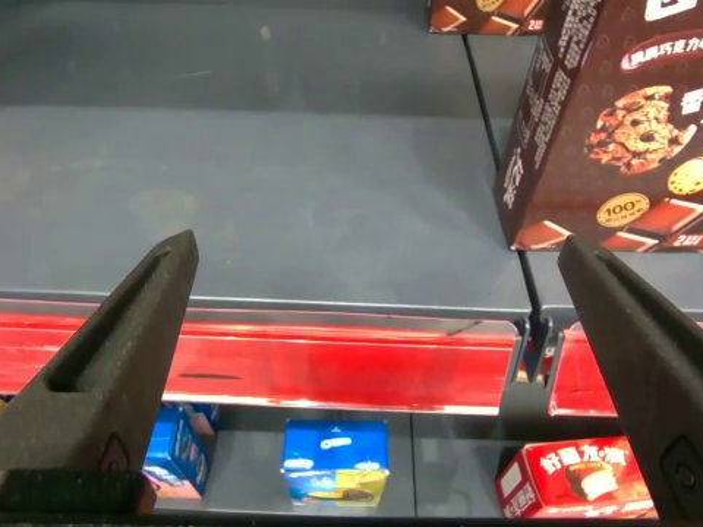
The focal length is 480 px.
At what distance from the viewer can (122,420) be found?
3.16 inches

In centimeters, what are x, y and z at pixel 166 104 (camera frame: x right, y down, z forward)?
(-11.5, -9.8, 29.4)

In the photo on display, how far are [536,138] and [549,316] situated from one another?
72 mm

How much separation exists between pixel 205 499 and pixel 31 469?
1.783ft

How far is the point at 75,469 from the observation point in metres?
0.065

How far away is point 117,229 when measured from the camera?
0.749ft

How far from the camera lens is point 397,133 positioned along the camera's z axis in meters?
0.276

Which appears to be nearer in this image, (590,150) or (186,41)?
(590,150)

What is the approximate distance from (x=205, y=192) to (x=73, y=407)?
7.31 inches

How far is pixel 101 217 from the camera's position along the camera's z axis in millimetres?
233

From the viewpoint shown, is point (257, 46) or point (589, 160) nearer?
point (589, 160)

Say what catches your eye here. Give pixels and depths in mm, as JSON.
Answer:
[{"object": "cookie box", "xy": [643, 132], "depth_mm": 168}]

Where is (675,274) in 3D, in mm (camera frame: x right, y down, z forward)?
(142, 5, 210)

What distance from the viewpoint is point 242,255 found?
0.219 meters

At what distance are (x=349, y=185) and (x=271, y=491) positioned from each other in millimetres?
428

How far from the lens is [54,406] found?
2.83 inches

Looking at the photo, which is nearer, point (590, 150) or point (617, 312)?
point (617, 312)

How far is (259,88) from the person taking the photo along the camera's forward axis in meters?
0.305
